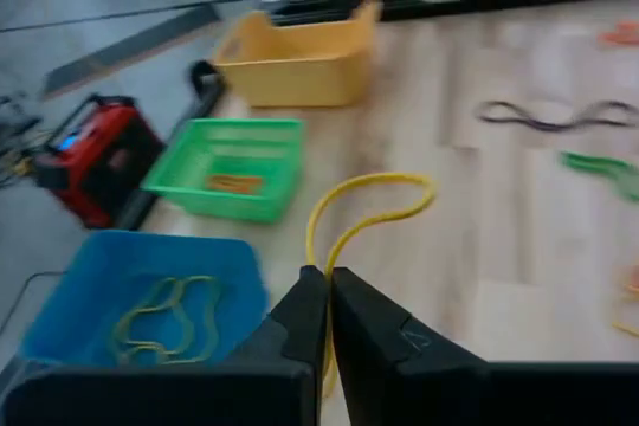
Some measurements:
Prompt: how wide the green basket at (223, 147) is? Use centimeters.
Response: About 16.3 centimeters.

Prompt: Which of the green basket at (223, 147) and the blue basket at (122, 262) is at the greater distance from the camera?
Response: The green basket.

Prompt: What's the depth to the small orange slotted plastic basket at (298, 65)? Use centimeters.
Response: About 44.8 centimeters.

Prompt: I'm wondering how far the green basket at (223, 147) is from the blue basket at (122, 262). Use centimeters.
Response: About 18.0 centimeters.

